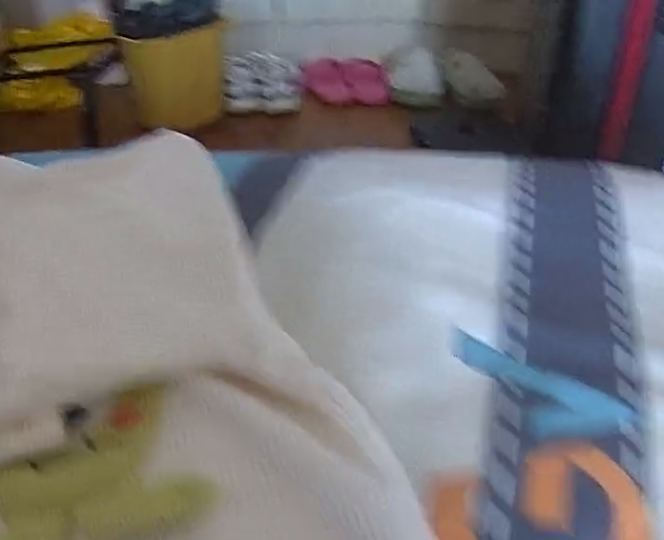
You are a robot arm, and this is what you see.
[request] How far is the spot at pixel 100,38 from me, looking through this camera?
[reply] 1617 mm.
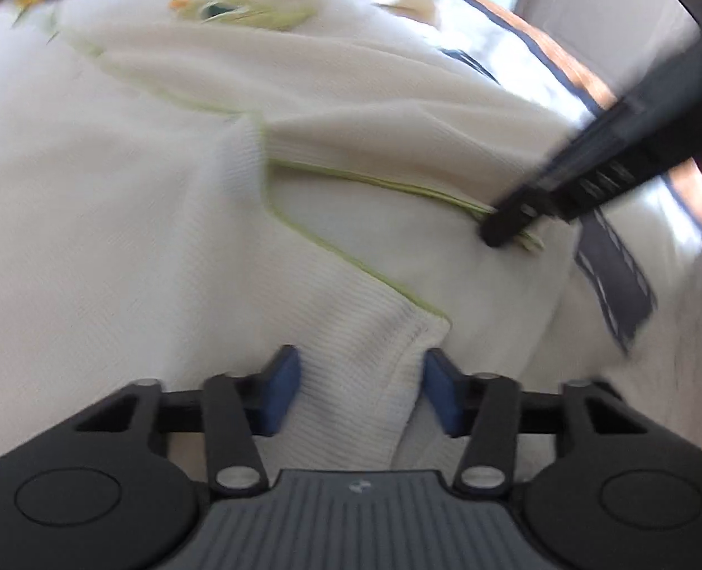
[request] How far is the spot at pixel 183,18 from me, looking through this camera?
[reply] 324 mm.
